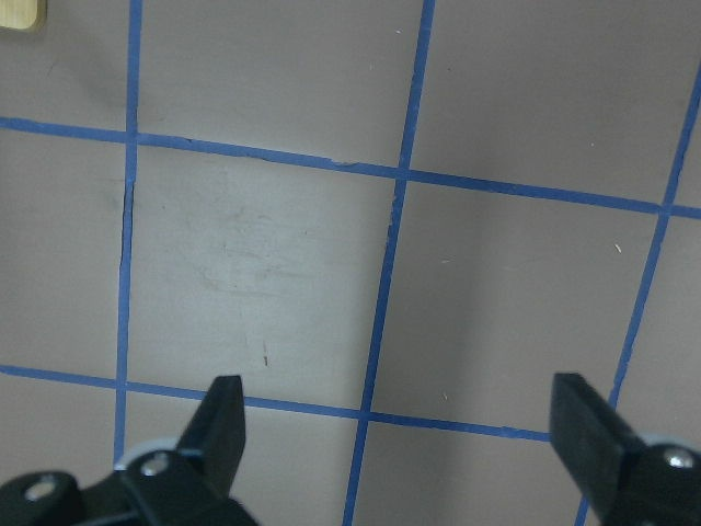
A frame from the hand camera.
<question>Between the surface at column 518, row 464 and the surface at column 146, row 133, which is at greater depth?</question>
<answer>The surface at column 518, row 464.</answer>
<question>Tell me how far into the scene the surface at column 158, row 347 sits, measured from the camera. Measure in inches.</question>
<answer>19.3 in.</answer>
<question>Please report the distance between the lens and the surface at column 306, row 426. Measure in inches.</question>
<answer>20.0 in.</answer>
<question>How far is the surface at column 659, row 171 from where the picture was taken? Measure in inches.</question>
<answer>17.8 in.</answer>
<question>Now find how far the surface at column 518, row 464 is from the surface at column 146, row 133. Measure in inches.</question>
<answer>18.7 in.</answer>
